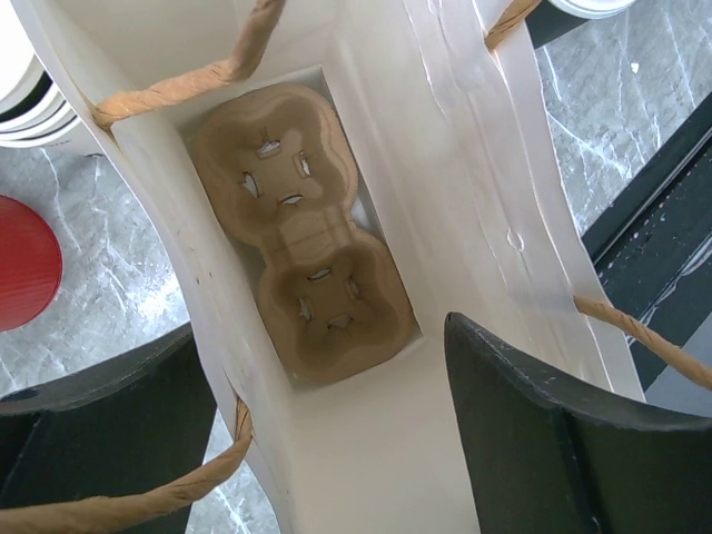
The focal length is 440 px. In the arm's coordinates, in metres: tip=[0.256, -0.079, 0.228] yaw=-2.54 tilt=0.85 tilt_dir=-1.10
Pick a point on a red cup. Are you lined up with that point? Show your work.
Red cup: at (30, 255)
Where the gripper would land, going straight down: (313, 280)
Gap right in the image ≈ -0.195 m
Gap up in the image ≈ 0.020 m
Image right, in the arm's axes = (cos(yaw), sin(yaw)) = (cos(-2.54), sin(-2.54)) = (-0.824, -0.566)
Image up, in the arm's axes = (-sin(yaw), cos(yaw)) = (0.566, -0.824)
Move = gap right · image right + gap up · image up = -0.195 · (-0.824, -0.566) + 0.020 · (0.566, -0.824) = (0.172, 0.094) m
Target = tip + move = (0.256, -0.079) + (0.172, 0.094) = (0.428, 0.015) m
Distance to move = √(0.172² + 0.094²) = 0.196 m
Lined up (within 0.02 m)? 0.196 ≥ 0.02, so no
